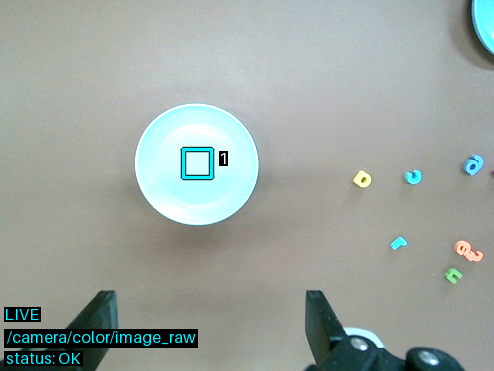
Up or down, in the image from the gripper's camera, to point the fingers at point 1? Up
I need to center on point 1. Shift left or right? Left
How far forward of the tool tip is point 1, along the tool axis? 38 cm
